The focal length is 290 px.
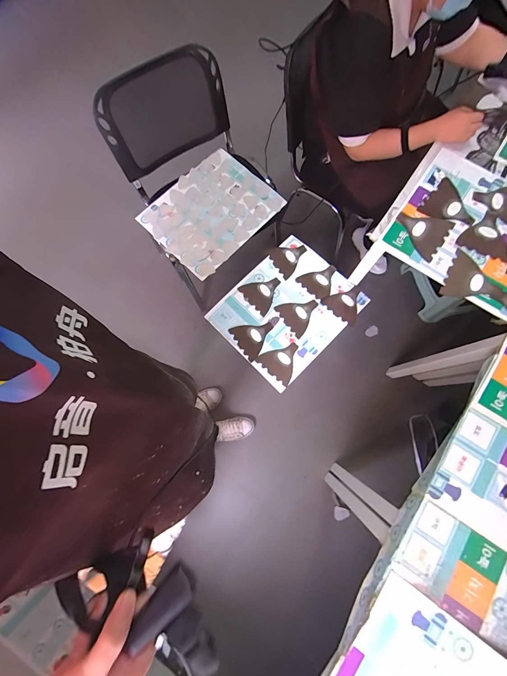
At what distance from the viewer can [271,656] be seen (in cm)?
104.8

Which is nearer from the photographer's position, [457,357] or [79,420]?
[79,420]

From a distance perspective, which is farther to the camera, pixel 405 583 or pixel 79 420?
pixel 405 583

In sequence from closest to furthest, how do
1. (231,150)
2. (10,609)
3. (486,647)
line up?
(486,647) → (10,609) → (231,150)

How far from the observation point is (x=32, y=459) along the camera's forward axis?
0.22 m

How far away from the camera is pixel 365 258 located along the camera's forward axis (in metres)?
0.89

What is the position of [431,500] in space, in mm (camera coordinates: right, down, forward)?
(380, 347, 622)

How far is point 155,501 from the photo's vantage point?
43.3 centimetres

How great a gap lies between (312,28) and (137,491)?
1.29 m

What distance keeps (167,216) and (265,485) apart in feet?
3.96

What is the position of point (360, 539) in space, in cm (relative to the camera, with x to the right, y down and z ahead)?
(41.7, 78.7, 113.7)

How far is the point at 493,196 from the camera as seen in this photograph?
80.0 centimetres

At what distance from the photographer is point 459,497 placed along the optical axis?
2.041 feet

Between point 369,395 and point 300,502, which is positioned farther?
point 369,395

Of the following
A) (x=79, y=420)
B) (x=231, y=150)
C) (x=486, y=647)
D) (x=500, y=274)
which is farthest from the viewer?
(x=231, y=150)

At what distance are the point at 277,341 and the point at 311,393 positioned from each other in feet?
1.65

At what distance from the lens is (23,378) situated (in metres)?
0.21

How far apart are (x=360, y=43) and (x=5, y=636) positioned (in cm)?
195.6

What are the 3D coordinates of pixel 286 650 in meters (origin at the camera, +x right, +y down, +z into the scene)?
(0.120, 1.129, 1.050)

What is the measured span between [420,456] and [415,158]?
3.793 ft

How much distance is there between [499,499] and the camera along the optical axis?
0.62m

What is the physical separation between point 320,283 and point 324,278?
26 mm

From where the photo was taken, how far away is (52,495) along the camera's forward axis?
0.23m
